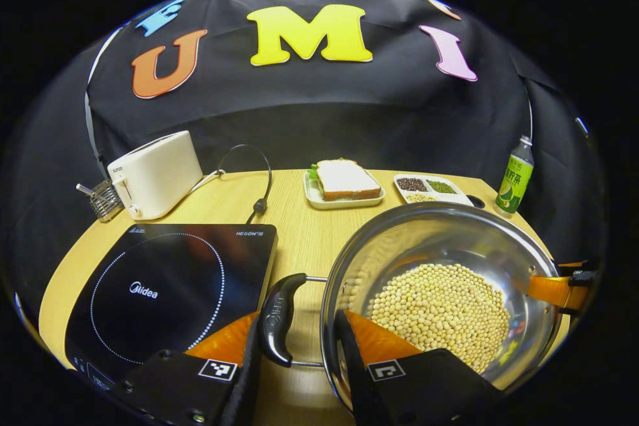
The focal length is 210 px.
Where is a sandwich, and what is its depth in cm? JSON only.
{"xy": [346, 182], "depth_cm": 33.8}
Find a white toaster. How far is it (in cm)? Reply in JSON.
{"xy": [157, 172], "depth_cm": 30.4}
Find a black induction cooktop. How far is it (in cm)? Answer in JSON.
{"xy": [177, 282], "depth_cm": 16.6}
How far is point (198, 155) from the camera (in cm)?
52.5
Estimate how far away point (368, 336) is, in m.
0.099
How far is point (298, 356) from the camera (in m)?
0.148
